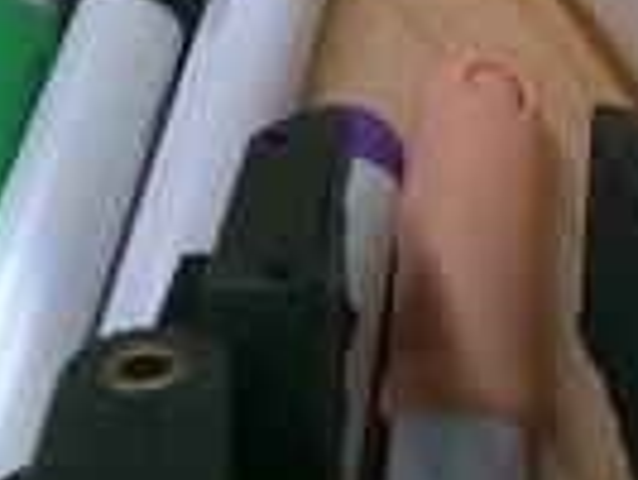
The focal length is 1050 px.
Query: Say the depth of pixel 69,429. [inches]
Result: 2.5 inches.
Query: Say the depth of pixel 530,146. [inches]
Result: 5.0 inches.
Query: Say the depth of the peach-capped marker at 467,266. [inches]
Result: 4.6 inches.
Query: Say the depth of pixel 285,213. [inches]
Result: 3.1 inches.
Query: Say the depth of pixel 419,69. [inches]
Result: 5.7 inches.
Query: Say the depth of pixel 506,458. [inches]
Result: 4.3 inches.
